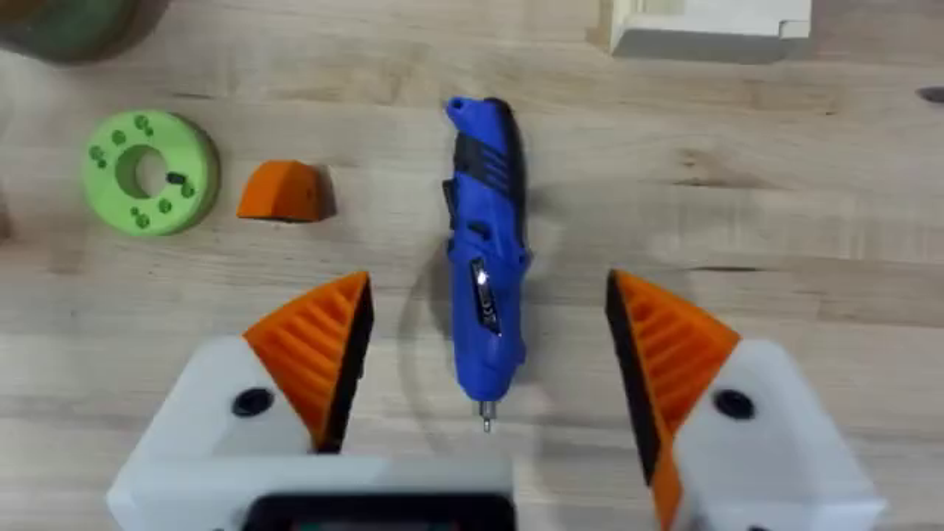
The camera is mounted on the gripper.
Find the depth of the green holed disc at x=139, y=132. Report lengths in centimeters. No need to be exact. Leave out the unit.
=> 37
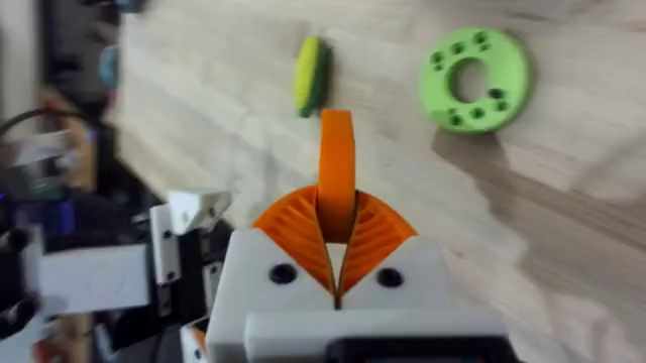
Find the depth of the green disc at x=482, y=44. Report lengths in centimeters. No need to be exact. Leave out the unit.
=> 30
